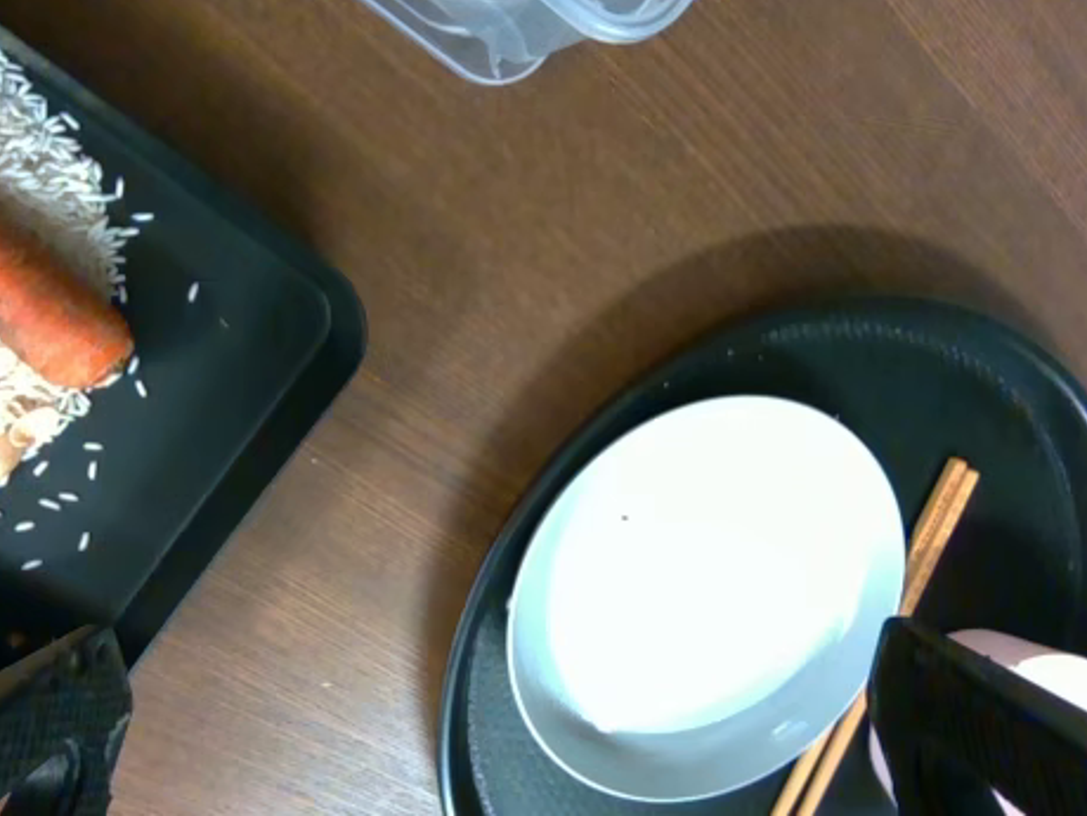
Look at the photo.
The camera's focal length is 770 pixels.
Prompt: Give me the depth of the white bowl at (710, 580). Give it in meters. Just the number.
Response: 0.343

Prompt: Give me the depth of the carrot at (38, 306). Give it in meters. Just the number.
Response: 0.225

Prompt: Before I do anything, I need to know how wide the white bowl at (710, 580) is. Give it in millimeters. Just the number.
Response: 191

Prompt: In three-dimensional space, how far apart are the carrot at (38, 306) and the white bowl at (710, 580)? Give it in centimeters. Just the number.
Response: 28.0

